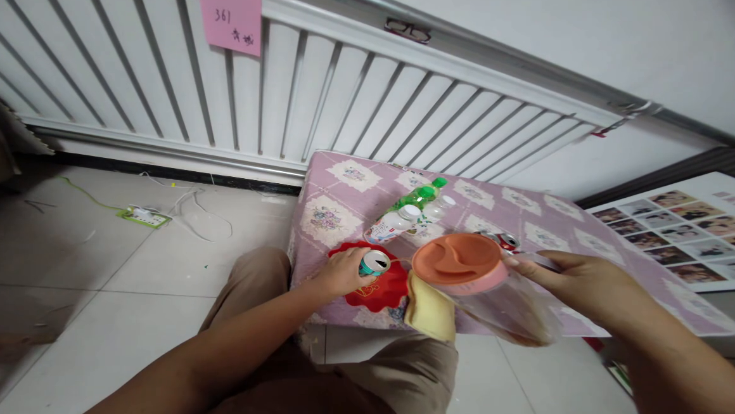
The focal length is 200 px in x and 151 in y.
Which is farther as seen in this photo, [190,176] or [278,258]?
[190,176]

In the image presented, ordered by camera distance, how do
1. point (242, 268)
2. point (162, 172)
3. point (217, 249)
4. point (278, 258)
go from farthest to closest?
point (162, 172), point (217, 249), point (278, 258), point (242, 268)

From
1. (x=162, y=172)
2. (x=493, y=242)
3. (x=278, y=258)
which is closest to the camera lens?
(x=493, y=242)

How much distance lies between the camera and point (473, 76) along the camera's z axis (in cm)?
66.5

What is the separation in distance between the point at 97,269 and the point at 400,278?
1065mm

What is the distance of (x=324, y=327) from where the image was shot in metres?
0.75

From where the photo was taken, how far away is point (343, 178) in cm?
73.3

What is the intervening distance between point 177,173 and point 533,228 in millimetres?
1730

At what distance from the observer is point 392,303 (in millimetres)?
415

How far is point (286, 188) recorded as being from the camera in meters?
1.14

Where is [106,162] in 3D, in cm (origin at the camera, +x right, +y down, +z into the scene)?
(-130.7, -30.1, 75.3)

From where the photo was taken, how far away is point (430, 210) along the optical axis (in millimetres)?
566

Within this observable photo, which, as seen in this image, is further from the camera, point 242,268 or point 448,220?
point 448,220

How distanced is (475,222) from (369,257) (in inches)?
23.34

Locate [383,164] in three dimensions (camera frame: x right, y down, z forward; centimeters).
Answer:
(6.5, -25.2, 94.1)

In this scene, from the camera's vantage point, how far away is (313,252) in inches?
17.85

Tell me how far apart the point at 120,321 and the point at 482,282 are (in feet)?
3.61

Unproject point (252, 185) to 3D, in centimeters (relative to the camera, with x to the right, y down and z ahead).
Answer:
(-68.0, -17.2, 107.1)

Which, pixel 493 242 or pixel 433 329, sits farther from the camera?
pixel 433 329

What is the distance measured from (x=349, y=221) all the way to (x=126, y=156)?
1138mm

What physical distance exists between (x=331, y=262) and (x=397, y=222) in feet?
0.62

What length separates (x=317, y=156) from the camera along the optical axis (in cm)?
78.5

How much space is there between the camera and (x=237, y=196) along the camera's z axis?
1011 mm
